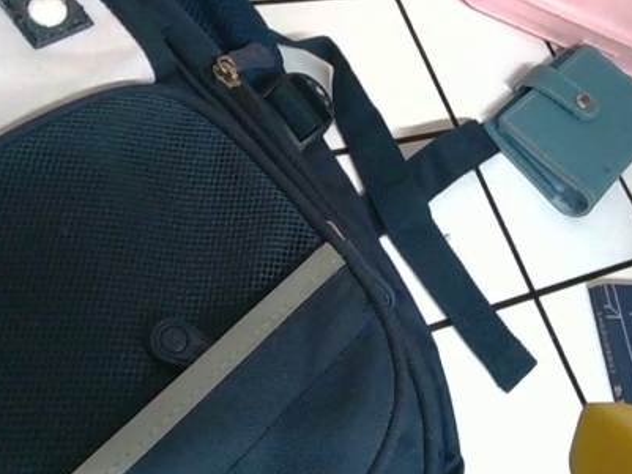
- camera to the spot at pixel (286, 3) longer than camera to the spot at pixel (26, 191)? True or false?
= true
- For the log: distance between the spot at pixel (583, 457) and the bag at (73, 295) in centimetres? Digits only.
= 14.5
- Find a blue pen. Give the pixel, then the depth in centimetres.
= can't see any blue pen
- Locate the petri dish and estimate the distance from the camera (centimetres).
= not in this picture
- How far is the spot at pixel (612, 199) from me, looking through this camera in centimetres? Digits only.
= 38.8
